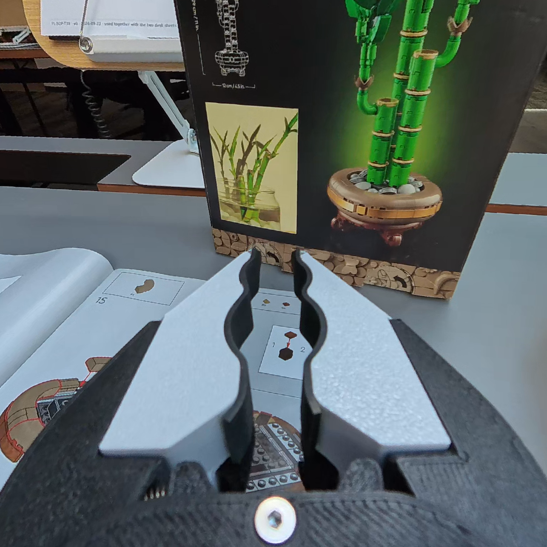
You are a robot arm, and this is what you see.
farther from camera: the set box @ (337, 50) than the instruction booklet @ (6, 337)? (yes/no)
no
